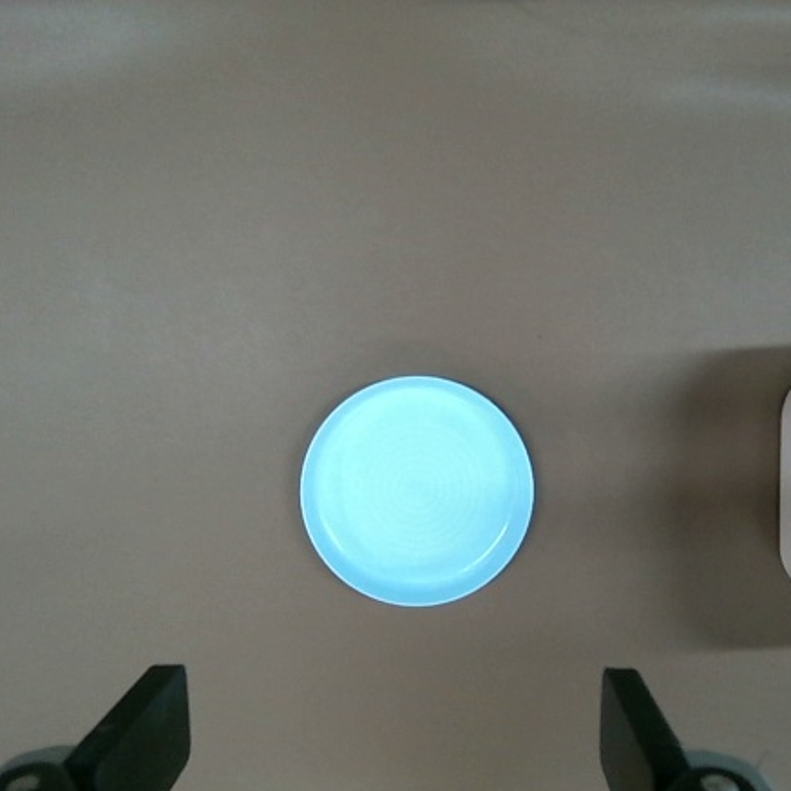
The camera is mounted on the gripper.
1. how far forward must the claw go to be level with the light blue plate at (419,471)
40.8 cm
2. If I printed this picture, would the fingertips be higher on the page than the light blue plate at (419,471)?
no
